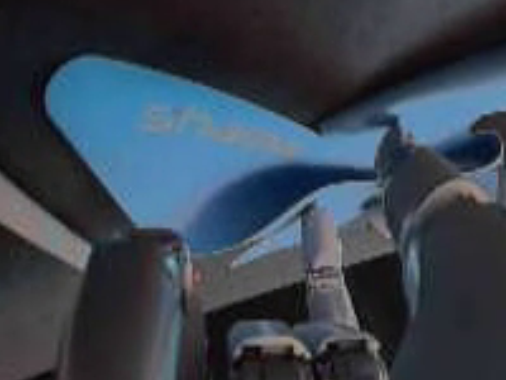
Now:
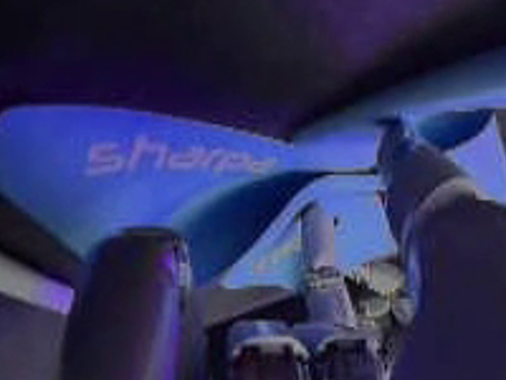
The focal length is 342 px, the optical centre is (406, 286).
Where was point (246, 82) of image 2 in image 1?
[276, 70]
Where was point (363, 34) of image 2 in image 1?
[380, 33]
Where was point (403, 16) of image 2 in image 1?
[416, 19]
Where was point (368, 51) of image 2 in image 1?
[383, 49]
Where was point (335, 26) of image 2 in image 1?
[356, 25]
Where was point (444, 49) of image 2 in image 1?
[450, 49]
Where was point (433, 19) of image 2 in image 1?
[442, 22]
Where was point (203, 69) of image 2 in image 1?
[240, 57]
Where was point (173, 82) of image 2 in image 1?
[212, 66]
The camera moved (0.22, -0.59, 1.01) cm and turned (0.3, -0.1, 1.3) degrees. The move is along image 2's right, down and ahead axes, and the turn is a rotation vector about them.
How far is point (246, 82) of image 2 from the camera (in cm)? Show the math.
Same point in image 1: (276, 70)
Lens distortion: too large to triangulate
Estimated depth ~ 6.9 cm
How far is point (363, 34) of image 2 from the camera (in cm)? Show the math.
Same point in image 1: (380, 33)
Lens distortion: too large to triangulate
Estimated depth ~ 7.3 cm
